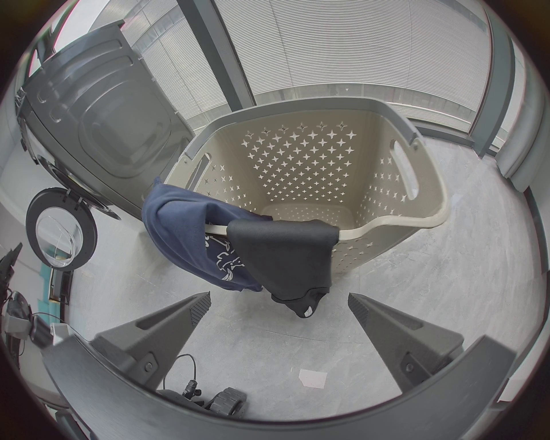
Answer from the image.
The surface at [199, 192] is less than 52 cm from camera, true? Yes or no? yes
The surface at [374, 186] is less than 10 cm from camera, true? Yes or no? no
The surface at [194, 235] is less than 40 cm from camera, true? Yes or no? yes
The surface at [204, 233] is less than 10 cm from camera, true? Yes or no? no
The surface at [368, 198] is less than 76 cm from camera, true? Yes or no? yes
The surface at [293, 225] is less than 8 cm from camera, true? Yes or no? no
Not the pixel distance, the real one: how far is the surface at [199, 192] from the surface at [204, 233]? 16.9 cm
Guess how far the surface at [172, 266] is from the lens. 56.4 cm
